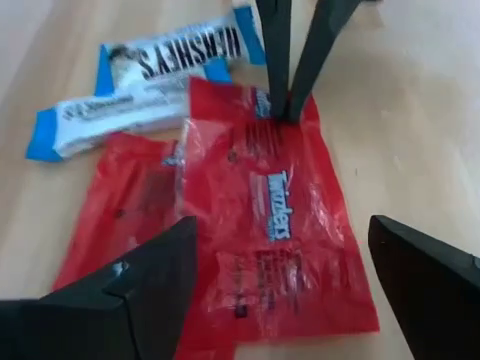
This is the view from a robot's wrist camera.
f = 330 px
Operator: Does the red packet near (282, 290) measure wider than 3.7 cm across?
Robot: Yes.
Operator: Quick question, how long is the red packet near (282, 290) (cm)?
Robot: 8.3
